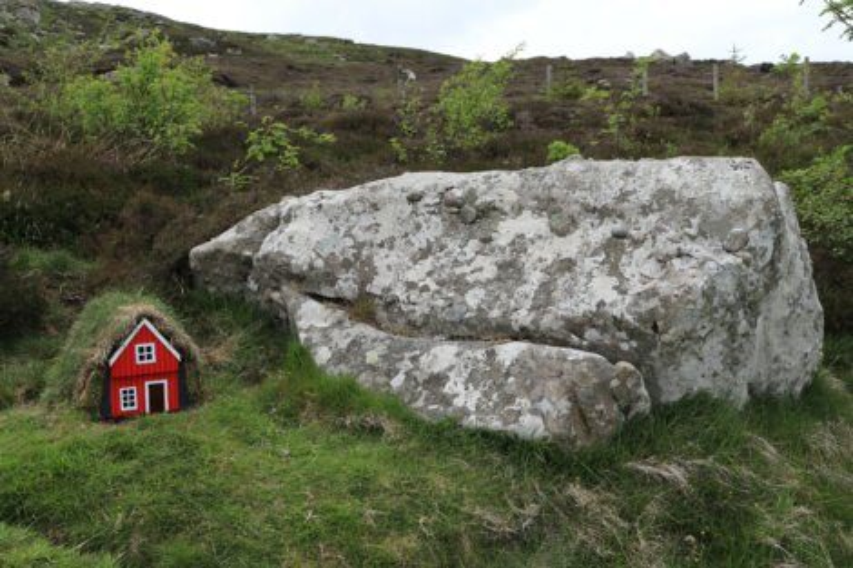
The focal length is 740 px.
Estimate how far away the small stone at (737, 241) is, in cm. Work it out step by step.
Opposite edges: (723, 240), (748, 240)
True span ~ 20.8 cm
Span in the image = 748 - 723 = 25 px
Depth = focal length * true span / span in the image = 740 * 20.8 / 25 = 615.7 cm
